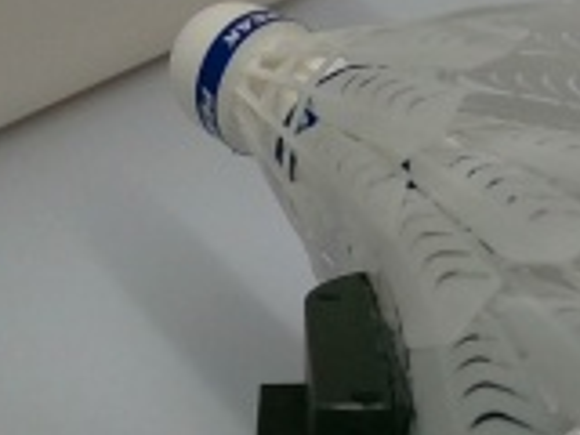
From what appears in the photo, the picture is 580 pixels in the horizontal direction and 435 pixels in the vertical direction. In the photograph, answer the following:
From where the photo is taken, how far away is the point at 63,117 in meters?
0.256

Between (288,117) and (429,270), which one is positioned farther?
(288,117)

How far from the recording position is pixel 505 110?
0.445 ft

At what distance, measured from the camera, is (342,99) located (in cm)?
12.6

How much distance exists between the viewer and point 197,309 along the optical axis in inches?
8.06

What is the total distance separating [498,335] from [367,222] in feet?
0.086

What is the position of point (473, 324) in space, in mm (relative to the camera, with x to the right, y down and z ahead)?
(20, 12, 87)

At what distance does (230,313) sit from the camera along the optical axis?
20.4 cm

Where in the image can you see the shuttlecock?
(483,201)

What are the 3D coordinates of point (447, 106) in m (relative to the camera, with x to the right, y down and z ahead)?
(0.025, -0.017, 0.126)

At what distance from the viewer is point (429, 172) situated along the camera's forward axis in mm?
110

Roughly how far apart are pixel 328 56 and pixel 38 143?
13.9 cm

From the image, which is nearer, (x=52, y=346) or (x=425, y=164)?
(x=425, y=164)

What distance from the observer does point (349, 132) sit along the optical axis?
4.76 inches

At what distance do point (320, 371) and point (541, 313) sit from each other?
0.089ft

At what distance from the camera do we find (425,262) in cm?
9.3

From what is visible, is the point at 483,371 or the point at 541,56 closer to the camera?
the point at 483,371
